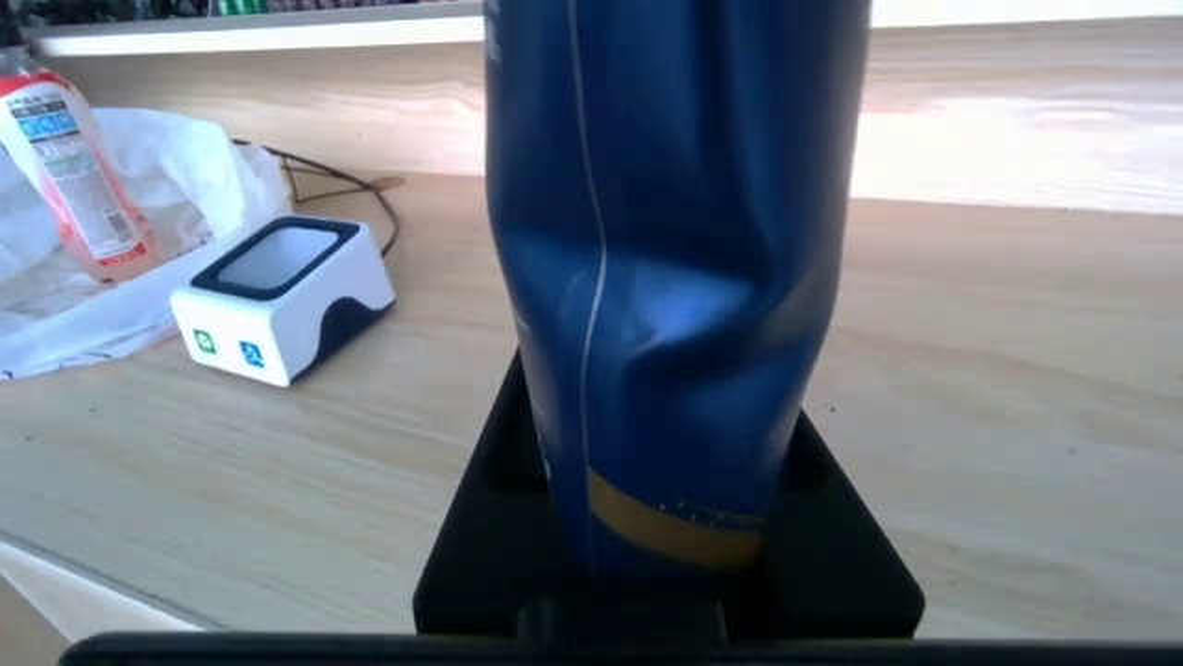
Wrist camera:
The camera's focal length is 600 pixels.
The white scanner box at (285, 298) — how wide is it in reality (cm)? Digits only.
14.1

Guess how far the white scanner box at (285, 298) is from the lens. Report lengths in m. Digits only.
0.362

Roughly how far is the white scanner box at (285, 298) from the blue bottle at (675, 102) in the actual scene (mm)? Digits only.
370

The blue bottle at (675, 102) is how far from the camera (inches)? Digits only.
1.8

